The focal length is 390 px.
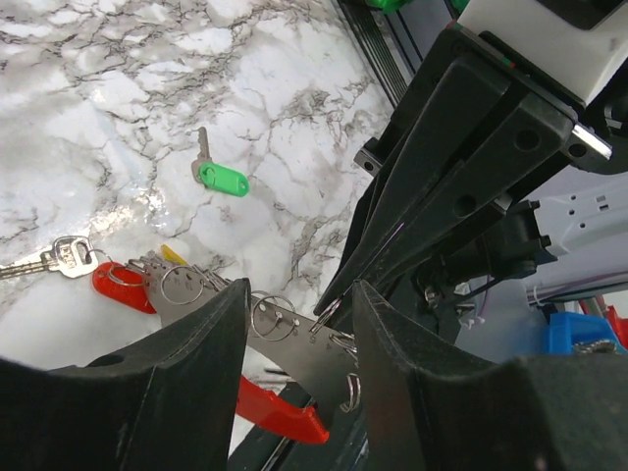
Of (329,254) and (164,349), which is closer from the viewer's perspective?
(164,349)

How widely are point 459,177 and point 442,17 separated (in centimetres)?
58.4

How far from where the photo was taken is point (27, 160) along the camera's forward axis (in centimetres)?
22.6

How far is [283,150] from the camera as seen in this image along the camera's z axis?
1.289 ft

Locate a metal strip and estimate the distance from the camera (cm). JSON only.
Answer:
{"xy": [294, 343], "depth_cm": 17.1}

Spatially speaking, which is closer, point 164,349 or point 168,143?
point 164,349

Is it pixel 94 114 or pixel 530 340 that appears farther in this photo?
pixel 530 340

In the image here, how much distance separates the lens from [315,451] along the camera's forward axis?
313 mm

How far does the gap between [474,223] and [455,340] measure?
389 millimetres

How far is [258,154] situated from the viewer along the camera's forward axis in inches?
14.42

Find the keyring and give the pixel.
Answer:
(326, 314)

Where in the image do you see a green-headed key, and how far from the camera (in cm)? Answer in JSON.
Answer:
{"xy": [221, 179], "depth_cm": 32.0}

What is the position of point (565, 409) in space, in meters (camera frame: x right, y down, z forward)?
(0.020, 0.014, 0.031)

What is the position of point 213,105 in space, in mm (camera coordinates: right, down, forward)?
(-93, -121, 344)

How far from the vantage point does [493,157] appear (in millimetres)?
144

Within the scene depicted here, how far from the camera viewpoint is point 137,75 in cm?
29.7

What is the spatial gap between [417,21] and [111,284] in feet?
2.094

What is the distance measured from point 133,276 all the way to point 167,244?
0.156 feet

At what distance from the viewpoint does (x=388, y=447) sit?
0.260 feet

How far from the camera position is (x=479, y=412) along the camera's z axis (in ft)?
0.140

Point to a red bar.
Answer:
[280,407]

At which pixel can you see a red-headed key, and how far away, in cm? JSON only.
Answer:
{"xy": [118, 285], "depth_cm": 22.8}
